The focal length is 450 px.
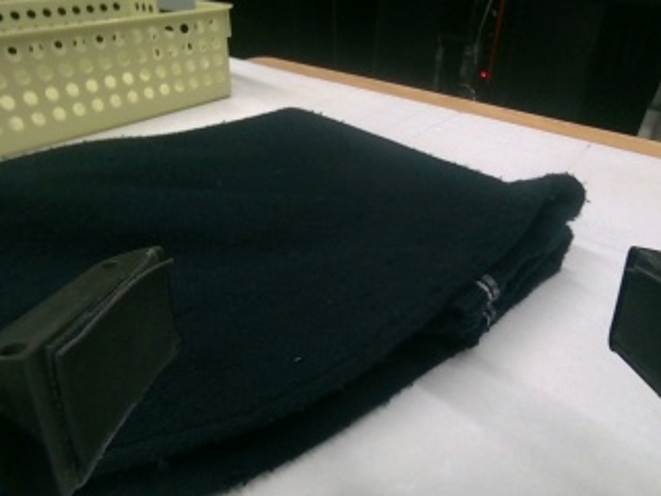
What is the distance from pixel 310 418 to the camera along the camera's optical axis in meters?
0.15

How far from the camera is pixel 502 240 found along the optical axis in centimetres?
17.5

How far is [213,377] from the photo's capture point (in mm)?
151

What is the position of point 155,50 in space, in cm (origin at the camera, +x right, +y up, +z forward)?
(-14.9, 16.9, 39.0)

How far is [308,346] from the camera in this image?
154mm

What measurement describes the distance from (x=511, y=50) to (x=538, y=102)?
0.24 m

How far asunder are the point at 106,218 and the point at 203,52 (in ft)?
0.89

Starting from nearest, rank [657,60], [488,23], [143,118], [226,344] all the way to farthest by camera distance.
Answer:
1. [226,344]
2. [143,118]
3. [657,60]
4. [488,23]

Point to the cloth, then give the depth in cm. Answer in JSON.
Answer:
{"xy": [527, 249], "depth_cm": 18.3}

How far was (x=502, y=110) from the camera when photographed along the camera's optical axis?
1.568ft

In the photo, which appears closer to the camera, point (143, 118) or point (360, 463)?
point (360, 463)

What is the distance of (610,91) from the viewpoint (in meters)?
1.33

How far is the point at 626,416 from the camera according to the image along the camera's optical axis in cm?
15.2

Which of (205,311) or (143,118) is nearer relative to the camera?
(205,311)

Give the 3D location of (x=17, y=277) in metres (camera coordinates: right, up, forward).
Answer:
(-0.131, -0.013, 0.195)

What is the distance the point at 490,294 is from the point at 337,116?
0.29 m

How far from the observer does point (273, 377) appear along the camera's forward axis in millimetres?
147

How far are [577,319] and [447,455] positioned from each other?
94 millimetres
